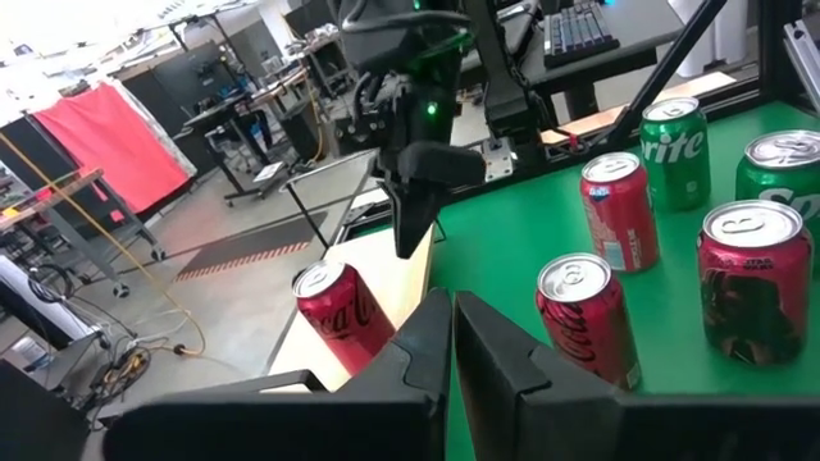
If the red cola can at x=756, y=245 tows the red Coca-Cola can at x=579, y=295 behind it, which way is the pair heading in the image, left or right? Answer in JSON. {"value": "right"}
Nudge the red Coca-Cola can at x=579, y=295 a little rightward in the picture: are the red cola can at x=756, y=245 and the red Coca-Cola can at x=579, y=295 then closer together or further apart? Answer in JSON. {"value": "closer together"}
